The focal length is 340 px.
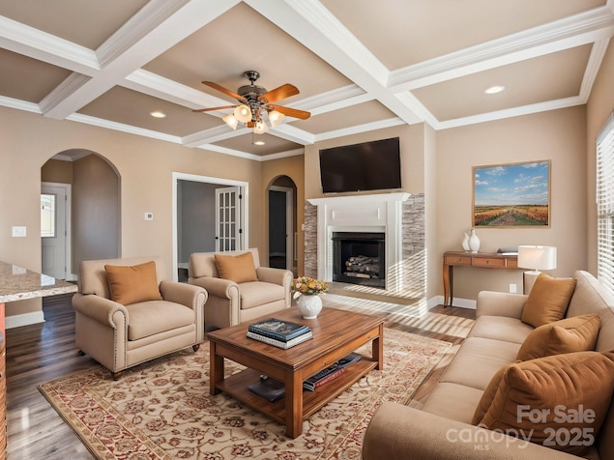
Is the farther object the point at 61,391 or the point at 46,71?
the point at 46,71

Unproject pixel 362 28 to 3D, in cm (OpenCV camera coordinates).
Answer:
(42, -154, 260)

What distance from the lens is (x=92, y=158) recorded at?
658cm

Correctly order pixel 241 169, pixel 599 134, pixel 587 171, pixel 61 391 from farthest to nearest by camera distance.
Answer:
pixel 241 169
pixel 587 171
pixel 599 134
pixel 61 391

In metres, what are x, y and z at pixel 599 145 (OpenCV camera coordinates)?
(2.77, -0.80, 3.23)

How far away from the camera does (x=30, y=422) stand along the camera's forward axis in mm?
2069

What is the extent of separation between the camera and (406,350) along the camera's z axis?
10.7ft

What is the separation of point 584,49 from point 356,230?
324 centimetres

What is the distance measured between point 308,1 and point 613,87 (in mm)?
2375

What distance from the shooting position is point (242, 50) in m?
2.90

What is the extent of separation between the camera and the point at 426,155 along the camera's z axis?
4.70 m

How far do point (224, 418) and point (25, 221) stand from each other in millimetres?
3731

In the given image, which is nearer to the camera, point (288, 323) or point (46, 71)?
point (288, 323)

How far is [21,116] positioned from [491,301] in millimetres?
5451

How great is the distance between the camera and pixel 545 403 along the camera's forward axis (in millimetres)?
975

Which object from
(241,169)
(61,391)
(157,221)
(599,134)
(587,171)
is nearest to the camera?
(61,391)

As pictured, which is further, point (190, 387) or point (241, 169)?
point (241, 169)

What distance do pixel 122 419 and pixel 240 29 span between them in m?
2.81

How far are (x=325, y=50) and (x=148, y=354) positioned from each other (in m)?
2.82

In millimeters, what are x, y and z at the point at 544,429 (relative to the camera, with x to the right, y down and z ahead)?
(689, 578, 989)

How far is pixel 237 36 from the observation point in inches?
106

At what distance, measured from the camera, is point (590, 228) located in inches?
147

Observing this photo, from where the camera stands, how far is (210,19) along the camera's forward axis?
2282 mm
